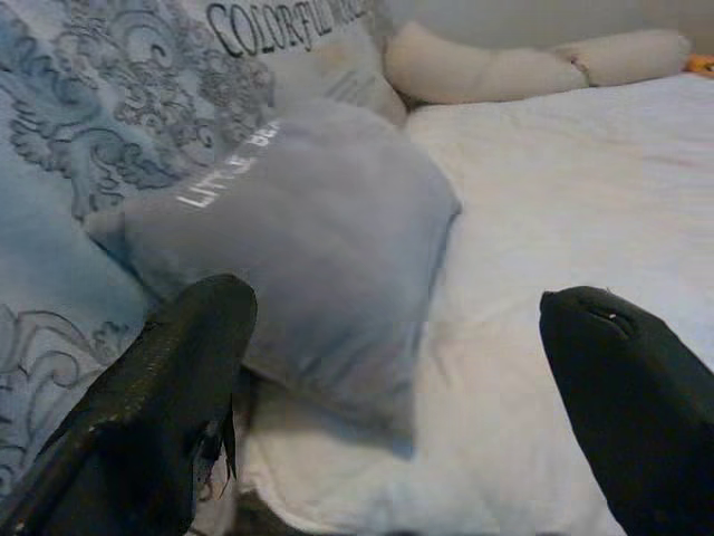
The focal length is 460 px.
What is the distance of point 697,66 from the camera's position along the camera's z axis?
3.664 feet

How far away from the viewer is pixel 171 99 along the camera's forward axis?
407 millimetres

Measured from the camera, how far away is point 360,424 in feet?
1.19

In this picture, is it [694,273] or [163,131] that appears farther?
[694,273]

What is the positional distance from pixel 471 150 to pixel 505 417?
64.2 cm

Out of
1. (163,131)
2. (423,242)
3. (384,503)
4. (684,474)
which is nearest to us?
(684,474)

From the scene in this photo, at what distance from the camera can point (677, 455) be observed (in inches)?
2.45

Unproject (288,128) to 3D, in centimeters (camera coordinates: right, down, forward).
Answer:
(-6.6, -12.6, 41.6)

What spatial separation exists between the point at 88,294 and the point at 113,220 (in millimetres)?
54

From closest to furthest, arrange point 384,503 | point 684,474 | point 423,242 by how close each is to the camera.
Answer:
point 684,474, point 384,503, point 423,242

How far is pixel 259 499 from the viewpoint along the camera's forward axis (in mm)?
346

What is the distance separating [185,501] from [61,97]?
13.16 inches

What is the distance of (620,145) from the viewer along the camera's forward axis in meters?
0.81

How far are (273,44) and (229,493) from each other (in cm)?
54.4

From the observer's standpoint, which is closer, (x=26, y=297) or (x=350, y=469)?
(x=26, y=297)

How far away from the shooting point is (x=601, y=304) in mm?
83

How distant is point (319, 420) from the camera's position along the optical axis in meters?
0.37

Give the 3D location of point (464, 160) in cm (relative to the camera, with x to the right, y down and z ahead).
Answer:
(19.3, -20.0, 85.0)

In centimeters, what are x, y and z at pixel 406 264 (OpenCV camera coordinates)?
(3.9, -0.3, 39.3)

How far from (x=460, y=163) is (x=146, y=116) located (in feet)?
1.95

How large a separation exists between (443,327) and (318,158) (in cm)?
20.0

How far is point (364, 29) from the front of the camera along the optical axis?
1.02 m

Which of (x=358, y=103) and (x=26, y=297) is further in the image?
(x=358, y=103)
